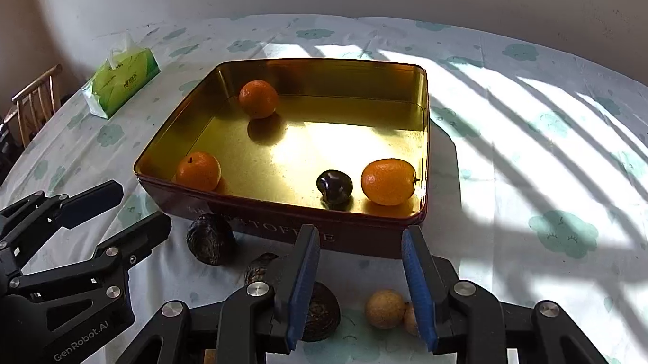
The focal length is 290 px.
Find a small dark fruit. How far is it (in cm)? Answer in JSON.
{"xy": [336, 187], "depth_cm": 21.3}
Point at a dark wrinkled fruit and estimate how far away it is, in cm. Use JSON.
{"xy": [210, 238], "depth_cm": 17.6}
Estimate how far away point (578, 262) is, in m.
0.171
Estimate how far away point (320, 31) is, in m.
0.461
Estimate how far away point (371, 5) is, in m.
0.588
